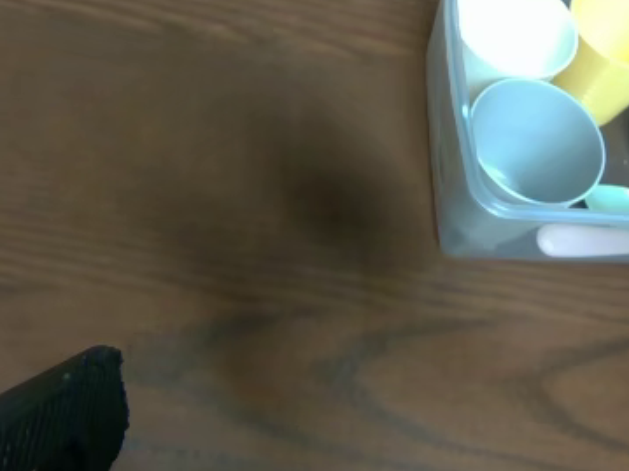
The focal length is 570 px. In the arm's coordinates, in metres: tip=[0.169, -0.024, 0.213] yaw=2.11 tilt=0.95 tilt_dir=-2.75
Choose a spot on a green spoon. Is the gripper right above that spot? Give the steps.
Green spoon: at (624, 196)
Going straight down, the gripper lands at: (298, 442)
Offset right in the picture ≈ 0.207 m
Offset up in the picture ≈ 0.153 m
Picture right, in the arm's axes = (cos(yaw), sin(yaw)) = (cos(2.11), sin(2.11)) = (-0.513, 0.858)
Picture up, in the arm's axes = (-sin(yaw), cos(yaw)) = (-0.858, -0.513)
Move = offset right × picture right + offset up × picture up = 0.207 × (-0.513, 0.858) + 0.153 × (-0.858, -0.513) = (-0.237, 0.099) m
Target = tip + move = (0.169, -0.024) + (-0.237, 0.099) = (-0.068, 0.075) m
Distance to move = √((-0.237)² + 0.099²) = 0.257 m
Lined up (within 0.02 m)? 0.257 ≥ 0.02, so no
